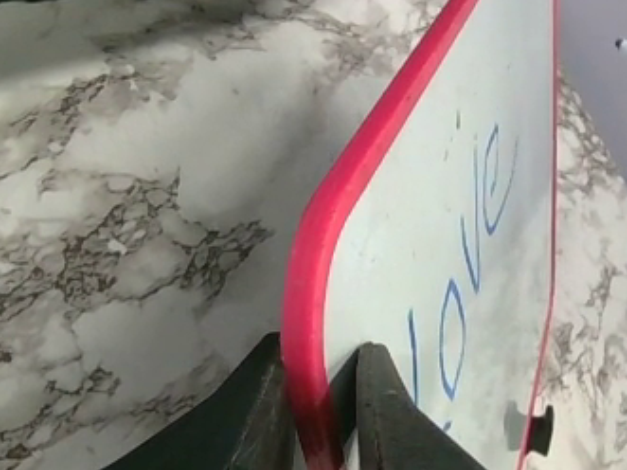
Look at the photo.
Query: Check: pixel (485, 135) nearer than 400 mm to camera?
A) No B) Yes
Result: B
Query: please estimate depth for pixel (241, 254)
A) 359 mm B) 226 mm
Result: A
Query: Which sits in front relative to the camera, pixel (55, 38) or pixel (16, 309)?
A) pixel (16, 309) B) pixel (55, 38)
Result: A
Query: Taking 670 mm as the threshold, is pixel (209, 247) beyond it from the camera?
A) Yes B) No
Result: B
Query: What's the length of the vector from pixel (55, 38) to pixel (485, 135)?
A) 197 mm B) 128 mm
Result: A
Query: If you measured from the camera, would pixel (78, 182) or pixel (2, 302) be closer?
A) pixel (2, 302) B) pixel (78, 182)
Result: A
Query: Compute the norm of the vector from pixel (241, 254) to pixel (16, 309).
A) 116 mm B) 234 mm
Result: A
